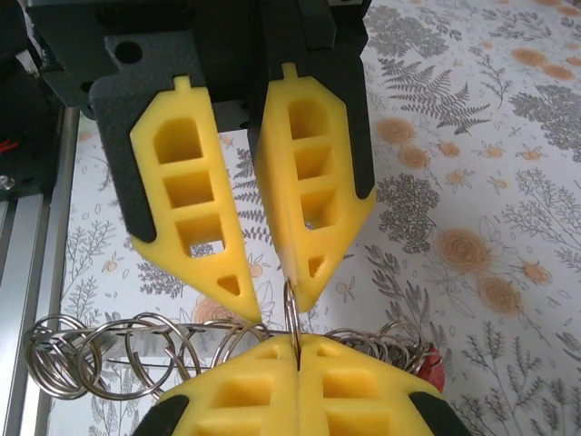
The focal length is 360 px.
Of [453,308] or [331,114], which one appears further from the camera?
[453,308]

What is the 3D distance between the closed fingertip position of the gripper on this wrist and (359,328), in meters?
0.17

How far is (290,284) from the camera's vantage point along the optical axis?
106 mm

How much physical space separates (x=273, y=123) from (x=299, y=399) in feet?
0.21

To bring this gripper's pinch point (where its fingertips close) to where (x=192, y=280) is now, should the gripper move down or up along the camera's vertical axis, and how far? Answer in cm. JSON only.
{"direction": "up", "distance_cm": 2.0}

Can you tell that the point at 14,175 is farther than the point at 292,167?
Yes

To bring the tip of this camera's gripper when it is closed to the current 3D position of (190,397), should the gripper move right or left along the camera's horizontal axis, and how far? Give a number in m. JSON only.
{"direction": "left", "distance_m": 0.020}

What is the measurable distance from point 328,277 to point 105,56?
84 mm

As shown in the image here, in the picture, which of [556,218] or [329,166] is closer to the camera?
[329,166]

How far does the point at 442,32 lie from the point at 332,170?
501 millimetres

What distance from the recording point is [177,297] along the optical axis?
263 mm

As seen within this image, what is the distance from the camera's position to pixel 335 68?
0.10 meters

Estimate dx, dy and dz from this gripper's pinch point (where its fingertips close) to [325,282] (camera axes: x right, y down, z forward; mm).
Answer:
(8, -18, 5)

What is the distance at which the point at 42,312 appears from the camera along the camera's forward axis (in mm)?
258

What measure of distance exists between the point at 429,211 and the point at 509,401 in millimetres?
150

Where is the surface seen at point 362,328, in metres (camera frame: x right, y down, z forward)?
(0.049, 0.077, 0.248)

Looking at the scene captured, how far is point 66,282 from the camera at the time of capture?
0.27 meters

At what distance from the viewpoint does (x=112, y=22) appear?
85mm

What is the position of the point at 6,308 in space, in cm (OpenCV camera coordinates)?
(-21.3, 6.7, 26.0)

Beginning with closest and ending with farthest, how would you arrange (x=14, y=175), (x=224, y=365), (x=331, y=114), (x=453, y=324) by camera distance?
(x=224, y=365) < (x=331, y=114) < (x=453, y=324) < (x=14, y=175)

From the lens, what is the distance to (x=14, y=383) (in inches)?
9.03

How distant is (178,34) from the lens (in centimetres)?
8.8

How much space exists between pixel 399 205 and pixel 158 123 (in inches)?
10.22

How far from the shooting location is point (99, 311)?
0.26 m

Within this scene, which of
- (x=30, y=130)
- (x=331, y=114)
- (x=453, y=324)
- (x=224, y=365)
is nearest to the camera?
(x=224, y=365)

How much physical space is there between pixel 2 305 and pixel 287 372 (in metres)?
0.29

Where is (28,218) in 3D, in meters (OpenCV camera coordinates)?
(-0.234, 0.001, 0.310)
